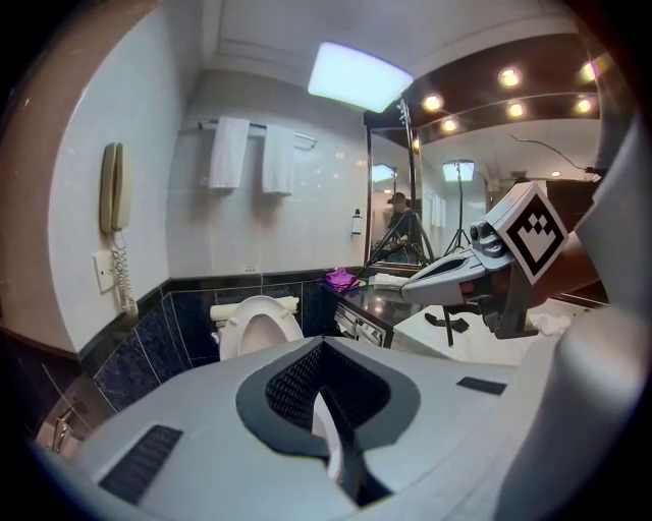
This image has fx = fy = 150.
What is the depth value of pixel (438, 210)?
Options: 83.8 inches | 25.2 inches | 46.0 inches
46.0 inches

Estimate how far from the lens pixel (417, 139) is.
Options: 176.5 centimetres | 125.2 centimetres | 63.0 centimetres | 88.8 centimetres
88.8 centimetres

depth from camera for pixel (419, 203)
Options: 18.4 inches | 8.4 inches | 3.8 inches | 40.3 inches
40.3 inches

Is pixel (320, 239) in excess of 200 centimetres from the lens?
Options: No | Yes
No

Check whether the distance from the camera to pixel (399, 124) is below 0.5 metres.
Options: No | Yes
No

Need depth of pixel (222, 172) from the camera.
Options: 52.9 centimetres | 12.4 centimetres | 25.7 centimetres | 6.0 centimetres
52.9 centimetres

